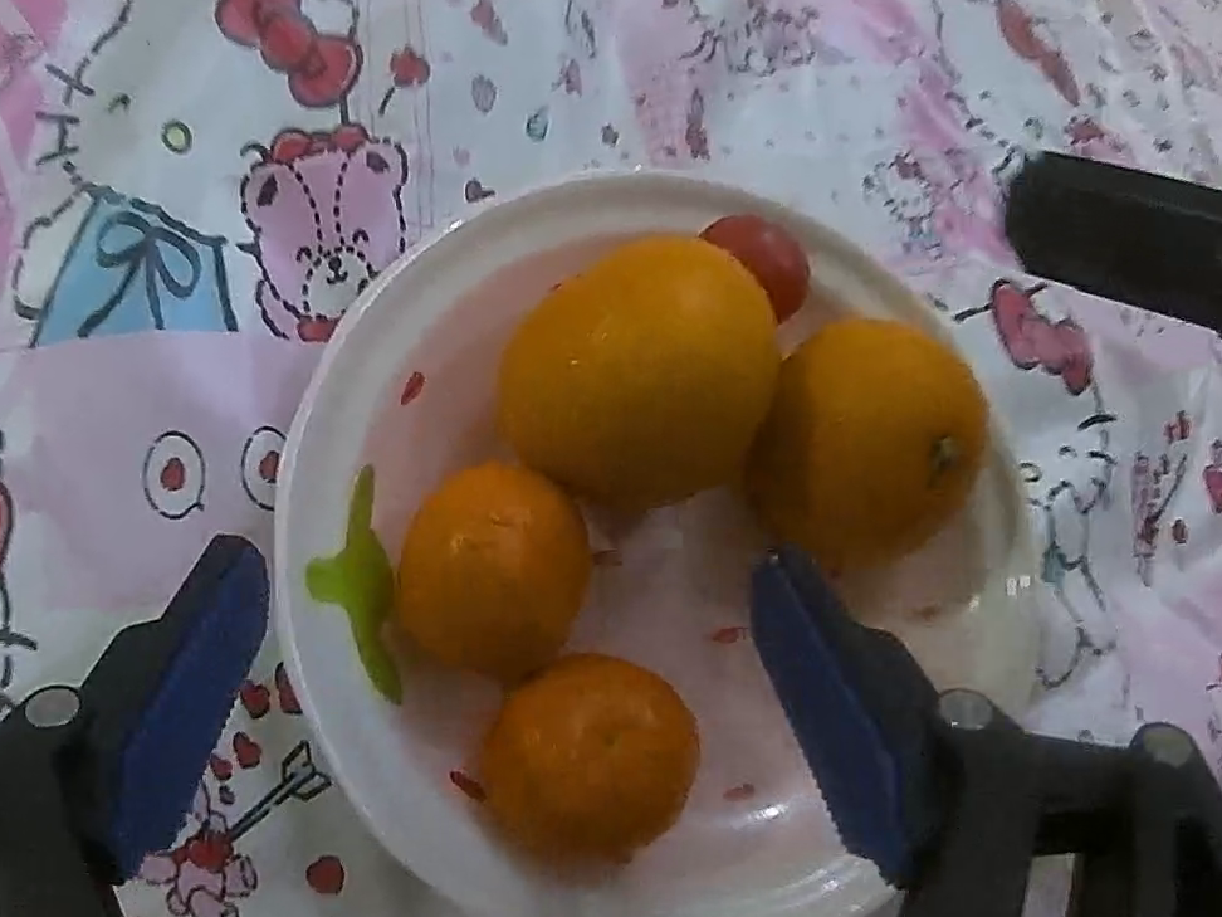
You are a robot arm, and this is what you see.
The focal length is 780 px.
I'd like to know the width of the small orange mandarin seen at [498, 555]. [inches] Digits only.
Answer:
1.5
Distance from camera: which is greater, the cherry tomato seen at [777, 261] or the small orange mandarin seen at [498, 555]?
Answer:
cherry tomato
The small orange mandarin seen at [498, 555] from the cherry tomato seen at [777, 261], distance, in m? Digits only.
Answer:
0.105
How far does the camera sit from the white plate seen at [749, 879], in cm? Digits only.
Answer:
14.1
